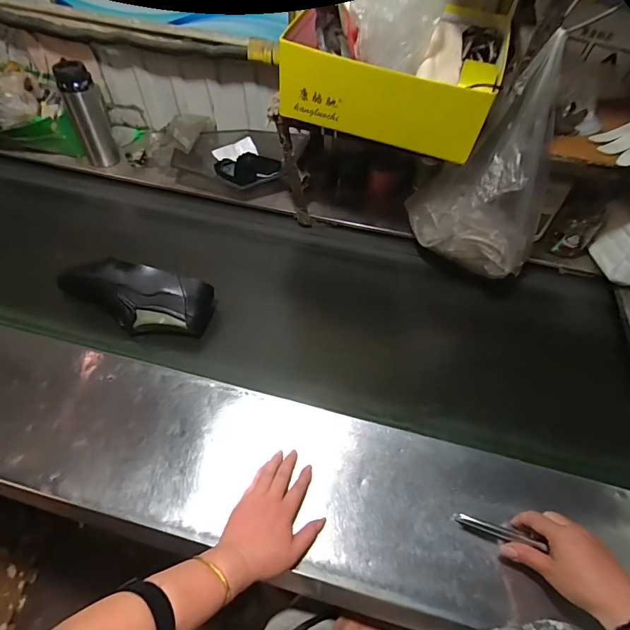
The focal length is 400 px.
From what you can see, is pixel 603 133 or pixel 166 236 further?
pixel 166 236

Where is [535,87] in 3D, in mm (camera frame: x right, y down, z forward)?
(314, -323, 565)

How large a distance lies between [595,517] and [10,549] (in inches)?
58.48

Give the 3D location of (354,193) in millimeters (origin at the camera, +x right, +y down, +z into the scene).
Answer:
(103, -321, 1044)

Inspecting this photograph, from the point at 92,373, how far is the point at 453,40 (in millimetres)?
812

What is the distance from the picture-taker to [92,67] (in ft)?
3.427

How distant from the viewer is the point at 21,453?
1.907 ft

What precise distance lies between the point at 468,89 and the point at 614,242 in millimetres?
500

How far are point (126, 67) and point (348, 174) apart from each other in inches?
25.01

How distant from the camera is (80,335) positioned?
2.452ft

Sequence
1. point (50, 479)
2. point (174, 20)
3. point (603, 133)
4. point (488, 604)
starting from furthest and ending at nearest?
point (174, 20)
point (603, 133)
point (50, 479)
point (488, 604)

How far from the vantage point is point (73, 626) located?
340mm

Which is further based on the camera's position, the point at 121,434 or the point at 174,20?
the point at 174,20

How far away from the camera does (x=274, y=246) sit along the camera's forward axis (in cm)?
91.0

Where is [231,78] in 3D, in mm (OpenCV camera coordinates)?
(-207, -587, 983)

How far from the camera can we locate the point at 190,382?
65.1 centimetres

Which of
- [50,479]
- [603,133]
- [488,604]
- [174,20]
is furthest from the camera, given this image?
[174,20]

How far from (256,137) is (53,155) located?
0.548 meters

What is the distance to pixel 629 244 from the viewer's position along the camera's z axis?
2.514 feet

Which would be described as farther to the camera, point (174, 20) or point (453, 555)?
point (174, 20)

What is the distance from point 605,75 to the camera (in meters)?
0.715

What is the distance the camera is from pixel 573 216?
2.795ft

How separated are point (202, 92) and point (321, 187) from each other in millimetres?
397
